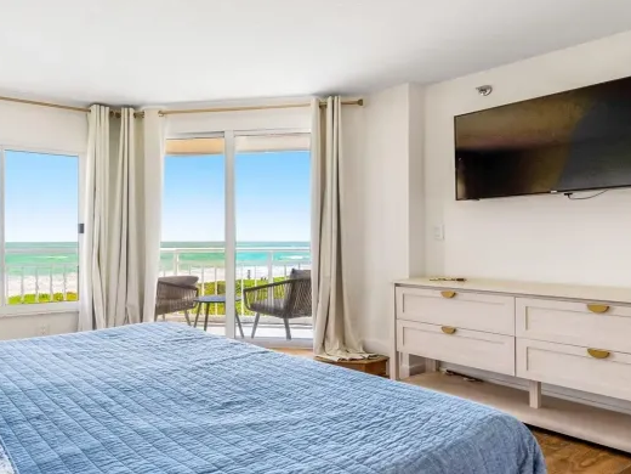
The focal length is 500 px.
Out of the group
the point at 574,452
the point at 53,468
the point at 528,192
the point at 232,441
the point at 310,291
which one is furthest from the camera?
the point at 310,291

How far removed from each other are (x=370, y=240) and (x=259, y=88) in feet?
5.20

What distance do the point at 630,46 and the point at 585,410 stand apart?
2145 millimetres

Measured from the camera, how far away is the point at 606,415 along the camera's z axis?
323 cm

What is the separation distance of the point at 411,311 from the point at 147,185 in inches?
95.7

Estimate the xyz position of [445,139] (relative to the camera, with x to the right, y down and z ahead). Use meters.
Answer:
(0.98, -0.77, 4.18)

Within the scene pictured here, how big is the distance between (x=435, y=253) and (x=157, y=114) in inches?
104

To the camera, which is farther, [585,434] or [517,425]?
[585,434]

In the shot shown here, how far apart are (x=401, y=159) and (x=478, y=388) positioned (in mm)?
1775

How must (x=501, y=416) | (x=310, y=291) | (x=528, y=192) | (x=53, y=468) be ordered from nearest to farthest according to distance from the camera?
(x=53, y=468) < (x=501, y=416) < (x=528, y=192) < (x=310, y=291)

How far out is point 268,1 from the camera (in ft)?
8.35

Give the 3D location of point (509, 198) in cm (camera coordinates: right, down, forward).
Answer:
(130, -27, 382)

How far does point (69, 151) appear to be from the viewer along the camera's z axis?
163 inches

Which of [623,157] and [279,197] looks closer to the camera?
[623,157]

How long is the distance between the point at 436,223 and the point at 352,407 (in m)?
2.90

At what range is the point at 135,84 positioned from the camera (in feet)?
12.1

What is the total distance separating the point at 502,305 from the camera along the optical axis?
10.5 feet

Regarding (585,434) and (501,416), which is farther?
(585,434)

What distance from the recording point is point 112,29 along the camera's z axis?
2.70 metres

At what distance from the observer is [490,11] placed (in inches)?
114

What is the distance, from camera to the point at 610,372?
2844 mm

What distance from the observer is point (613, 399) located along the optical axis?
3.40m

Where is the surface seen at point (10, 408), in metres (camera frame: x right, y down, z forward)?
(-0.92, 0.52, 1.36)
